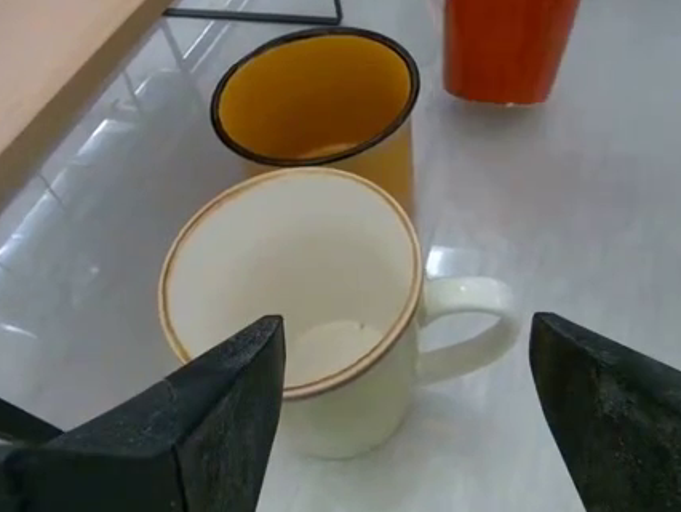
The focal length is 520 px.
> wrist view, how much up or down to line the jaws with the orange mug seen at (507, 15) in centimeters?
up: 8cm
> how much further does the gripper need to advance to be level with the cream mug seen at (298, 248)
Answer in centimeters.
8cm
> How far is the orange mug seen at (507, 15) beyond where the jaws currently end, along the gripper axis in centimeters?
24cm
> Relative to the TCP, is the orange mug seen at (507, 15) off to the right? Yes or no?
yes
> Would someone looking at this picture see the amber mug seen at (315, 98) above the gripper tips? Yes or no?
yes
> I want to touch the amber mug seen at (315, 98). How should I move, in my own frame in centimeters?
left: 4cm, up: 4cm, forward: 25cm
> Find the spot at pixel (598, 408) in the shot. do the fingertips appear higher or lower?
higher
